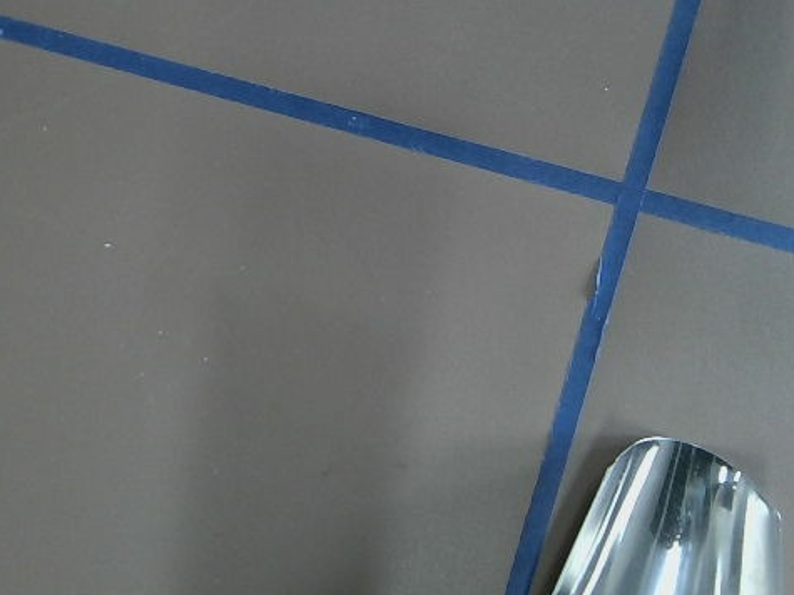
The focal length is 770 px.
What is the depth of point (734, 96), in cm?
32.4
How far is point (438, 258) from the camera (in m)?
0.333
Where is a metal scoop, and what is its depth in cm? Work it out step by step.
Pixel: (671, 547)
Edge pixels: (577, 537), (781, 537)
Size in the image = 781 - 577 = 204 px
True size ≈ 8.3 cm
Depth = focal length · true size / size in the image = 770 · 8.3 / 204 = 31.3 cm
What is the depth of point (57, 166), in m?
0.343
